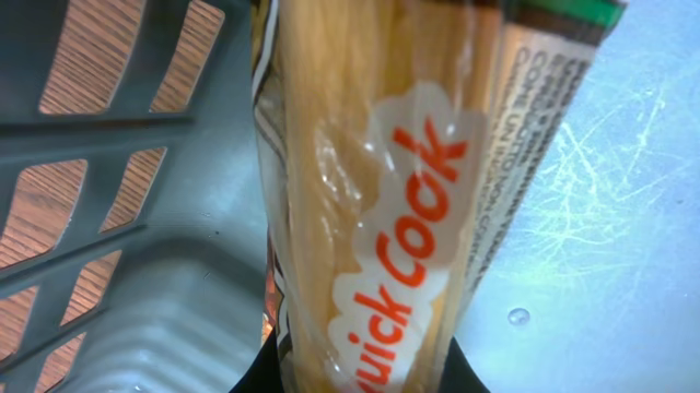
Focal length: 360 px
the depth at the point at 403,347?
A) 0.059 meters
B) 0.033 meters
A)
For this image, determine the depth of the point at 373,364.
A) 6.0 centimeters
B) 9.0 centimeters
A)
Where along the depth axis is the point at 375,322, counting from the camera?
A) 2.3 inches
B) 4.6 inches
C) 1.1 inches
A)
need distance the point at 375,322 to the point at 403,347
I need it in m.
0.006 meters
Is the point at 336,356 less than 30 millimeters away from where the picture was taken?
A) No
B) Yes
A)
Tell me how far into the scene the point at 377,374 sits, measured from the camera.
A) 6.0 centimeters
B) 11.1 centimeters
A)
